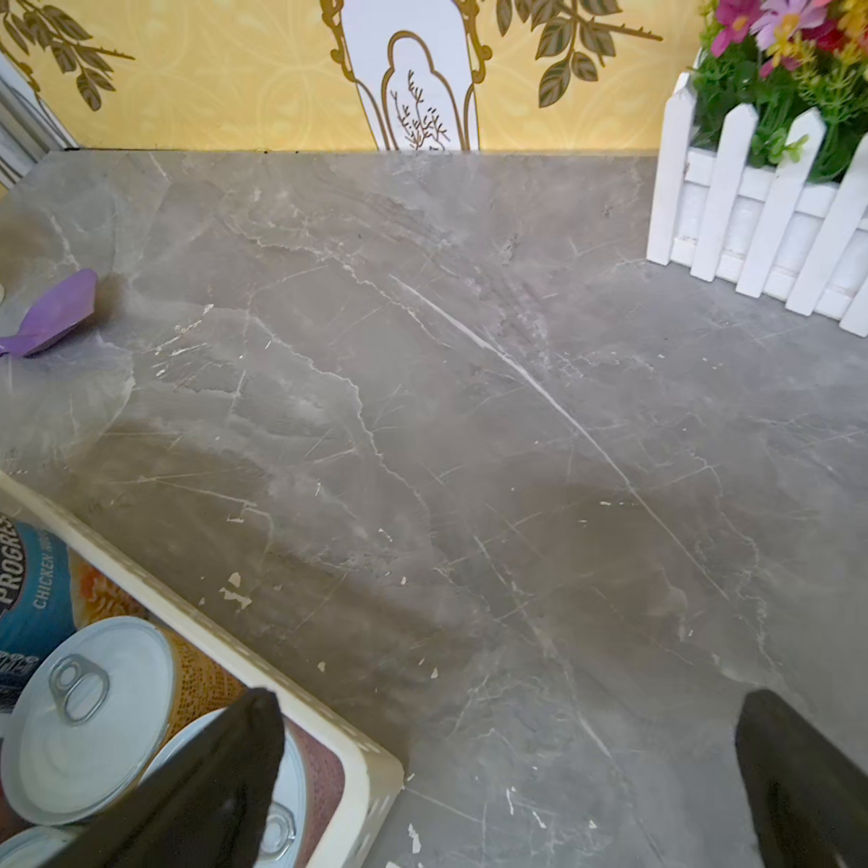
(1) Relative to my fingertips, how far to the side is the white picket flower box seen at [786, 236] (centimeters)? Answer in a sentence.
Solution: Measured sideways from the fingers, the position of the white picket flower box seen at [786, 236] is 18.6 cm to the right.
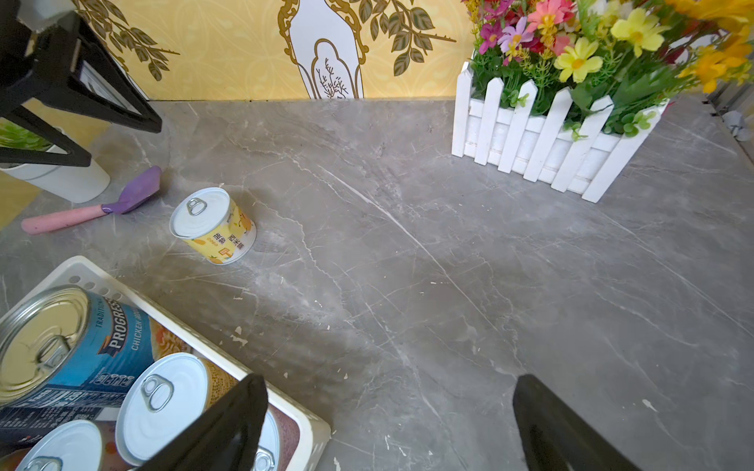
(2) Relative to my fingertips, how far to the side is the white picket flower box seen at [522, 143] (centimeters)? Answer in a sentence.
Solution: Measured sideways from the fingers, the position of the white picket flower box seen at [522, 143] is 17.4 cm to the right.
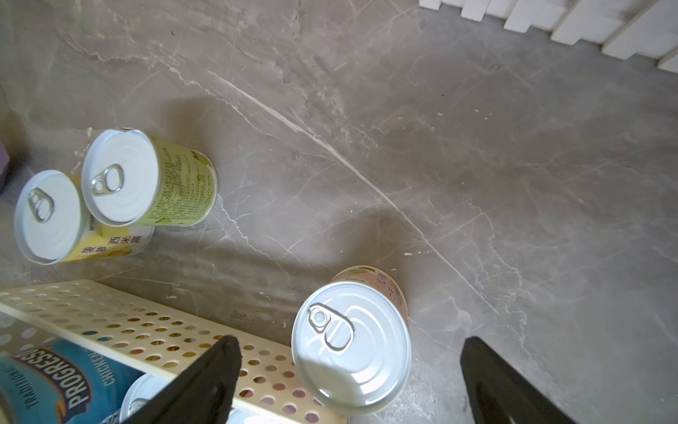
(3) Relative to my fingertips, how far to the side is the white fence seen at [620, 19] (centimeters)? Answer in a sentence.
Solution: Measured sideways from the fingers, the position of the white fence seen at [620, 19] is 18.6 cm to the right.
